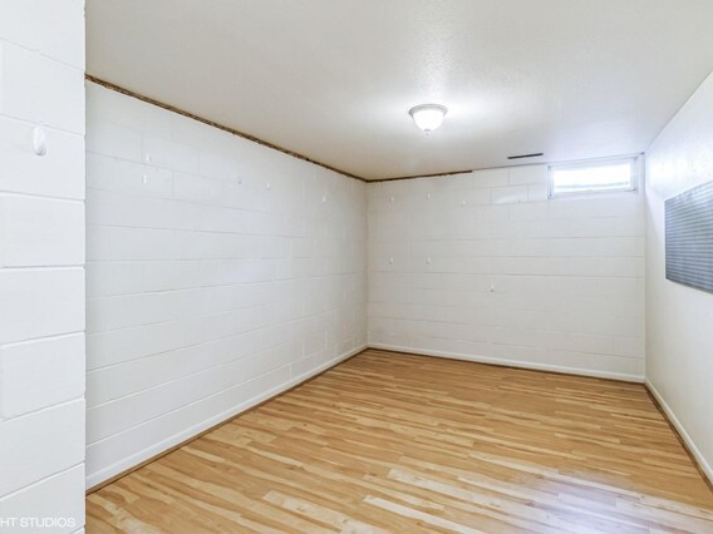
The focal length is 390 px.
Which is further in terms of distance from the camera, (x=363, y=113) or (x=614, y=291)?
(x=614, y=291)

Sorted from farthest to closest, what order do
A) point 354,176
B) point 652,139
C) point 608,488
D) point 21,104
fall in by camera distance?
point 354,176 → point 652,139 → point 608,488 → point 21,104

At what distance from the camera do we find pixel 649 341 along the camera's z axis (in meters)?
3.91

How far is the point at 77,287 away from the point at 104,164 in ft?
5.56

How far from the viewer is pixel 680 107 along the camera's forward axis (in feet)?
9.07

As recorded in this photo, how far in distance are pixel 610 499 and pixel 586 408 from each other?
4.78 feet

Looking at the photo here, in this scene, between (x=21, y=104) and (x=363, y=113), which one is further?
(x=363, y=113)

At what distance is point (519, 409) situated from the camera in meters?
3.49

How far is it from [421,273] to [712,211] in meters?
3.44

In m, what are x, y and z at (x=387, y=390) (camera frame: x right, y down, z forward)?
(0.33, 1.29, 4.04)

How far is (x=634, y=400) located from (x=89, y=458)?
4.45m

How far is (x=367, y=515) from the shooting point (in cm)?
210

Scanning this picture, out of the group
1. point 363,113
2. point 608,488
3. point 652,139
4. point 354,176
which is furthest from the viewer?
point 354,176

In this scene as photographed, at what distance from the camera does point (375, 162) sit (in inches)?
182

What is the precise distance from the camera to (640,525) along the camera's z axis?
6.43 feet

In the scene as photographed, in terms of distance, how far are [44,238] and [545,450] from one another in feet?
10.1

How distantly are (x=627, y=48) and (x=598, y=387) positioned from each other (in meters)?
3.34

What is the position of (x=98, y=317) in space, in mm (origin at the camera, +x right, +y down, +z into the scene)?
(-1588, 314, 2470)

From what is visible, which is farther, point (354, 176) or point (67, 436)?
point (354, 176)

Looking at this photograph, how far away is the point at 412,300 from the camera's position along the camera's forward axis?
5.48 m

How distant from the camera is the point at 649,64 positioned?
2.17 metres

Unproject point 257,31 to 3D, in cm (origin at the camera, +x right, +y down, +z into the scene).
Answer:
(-49, -117, 195)

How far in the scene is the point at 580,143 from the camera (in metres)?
3.72
